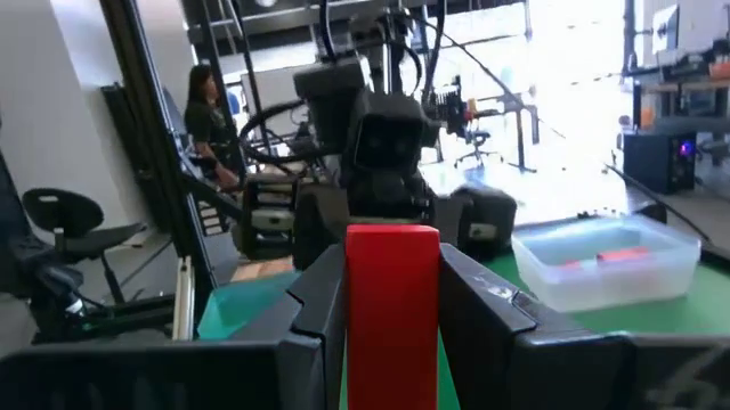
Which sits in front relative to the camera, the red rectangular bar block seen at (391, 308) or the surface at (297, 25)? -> It's the red rectangular bar block seen at (391, 308).
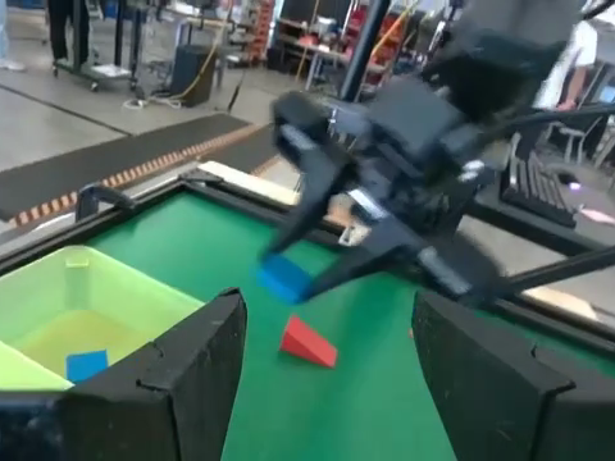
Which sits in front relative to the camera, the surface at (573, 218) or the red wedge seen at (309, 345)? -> It's the red wedge seen at (309, 345).
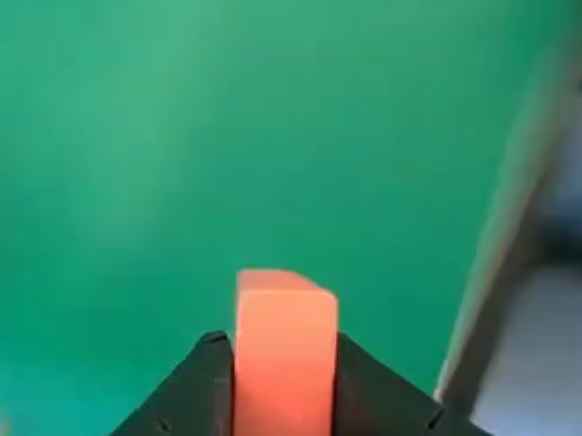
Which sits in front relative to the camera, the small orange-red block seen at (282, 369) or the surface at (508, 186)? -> It's the small orange-red block seen at (282, 369).
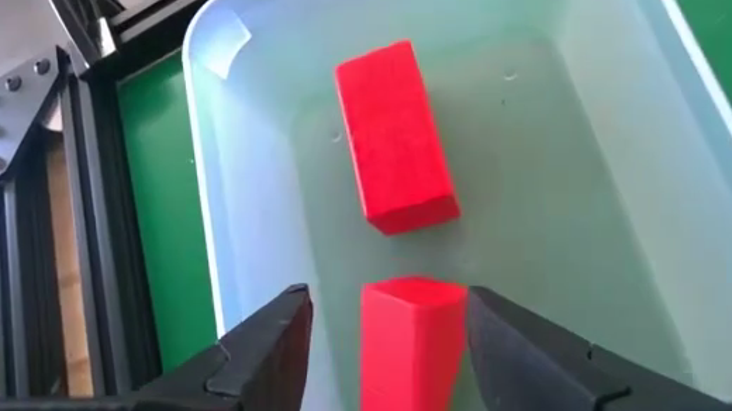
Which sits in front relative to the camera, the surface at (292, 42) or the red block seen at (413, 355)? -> It's the red block seen at (413, 355).
